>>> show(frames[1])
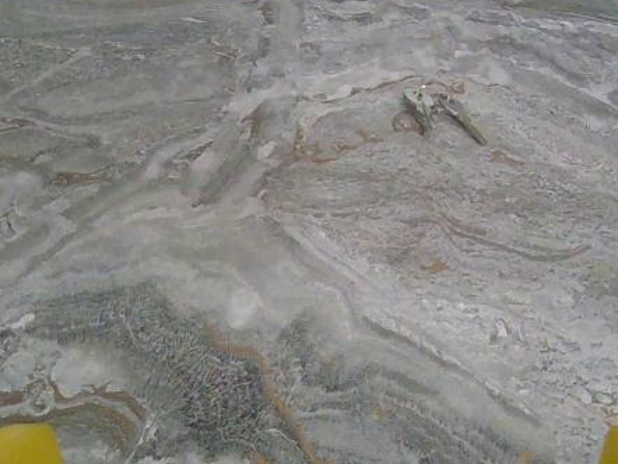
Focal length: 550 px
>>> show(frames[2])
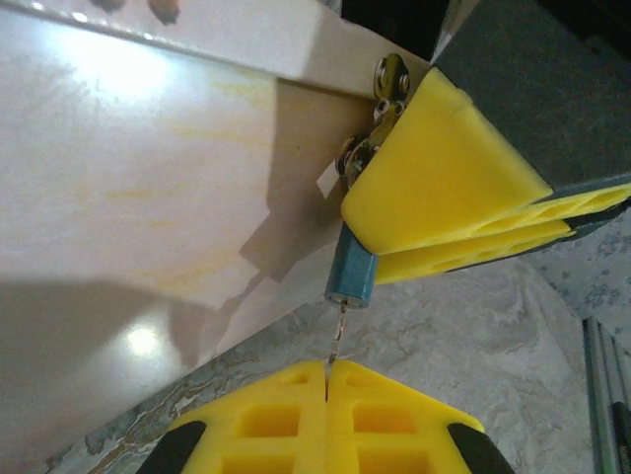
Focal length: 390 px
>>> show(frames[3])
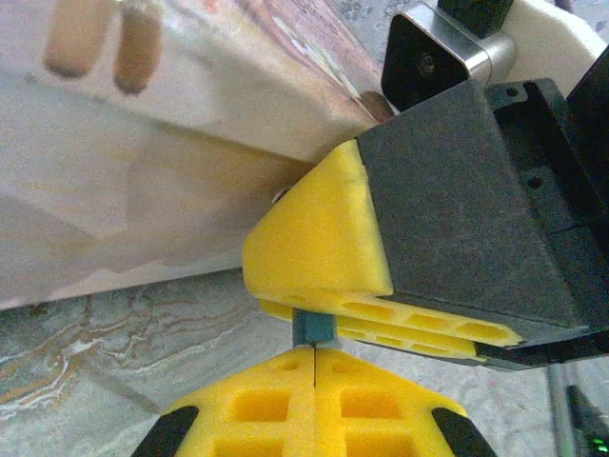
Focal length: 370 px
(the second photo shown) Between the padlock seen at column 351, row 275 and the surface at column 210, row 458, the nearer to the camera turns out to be the surface at column 210, row 458.
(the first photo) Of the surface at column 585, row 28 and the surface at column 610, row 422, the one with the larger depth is the surface at column 585, row 28.
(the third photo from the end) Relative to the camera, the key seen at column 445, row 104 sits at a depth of 24 centimeters.
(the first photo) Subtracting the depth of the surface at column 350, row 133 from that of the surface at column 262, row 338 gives -6 centimeters.
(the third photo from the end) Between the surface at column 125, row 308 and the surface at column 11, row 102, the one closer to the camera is the surface at column 125, row 308.
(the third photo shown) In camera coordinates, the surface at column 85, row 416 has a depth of 10 centimeters.
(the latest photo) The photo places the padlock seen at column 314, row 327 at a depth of 9 centimeters.
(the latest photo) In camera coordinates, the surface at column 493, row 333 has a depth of 8 centimeters.
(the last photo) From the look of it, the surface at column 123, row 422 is 11 centimeters from the camera.
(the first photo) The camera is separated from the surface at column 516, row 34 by 27 centimeters.
